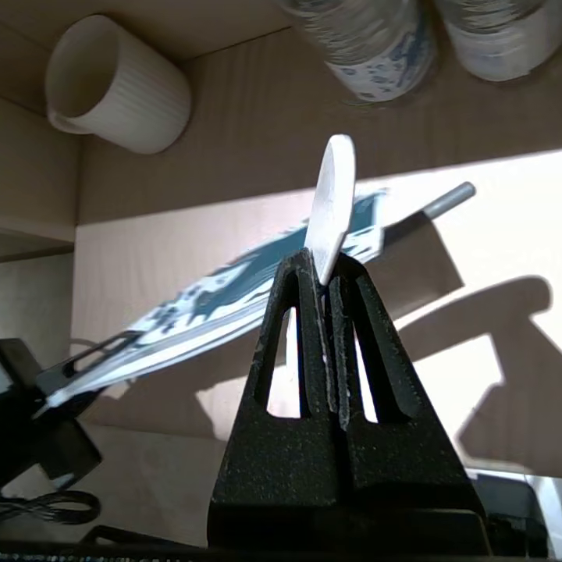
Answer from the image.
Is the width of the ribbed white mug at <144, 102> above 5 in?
Nope.

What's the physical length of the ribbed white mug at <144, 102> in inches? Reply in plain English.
Looks like 5.4 in.

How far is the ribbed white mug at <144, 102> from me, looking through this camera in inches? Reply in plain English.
Its depth is about 17.9 in.

